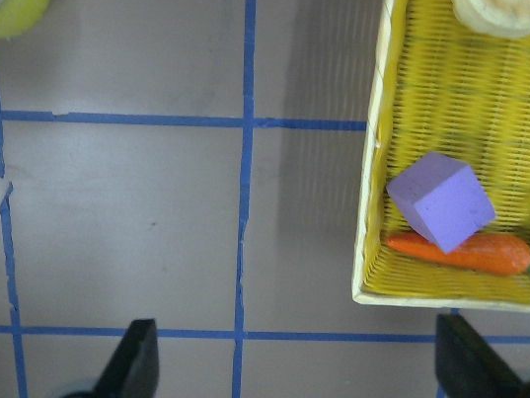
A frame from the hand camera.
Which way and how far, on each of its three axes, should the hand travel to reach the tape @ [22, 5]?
Should be 22.0 centimetres to the left, 16.8 centimetres up and 25.2 centimetres forward.
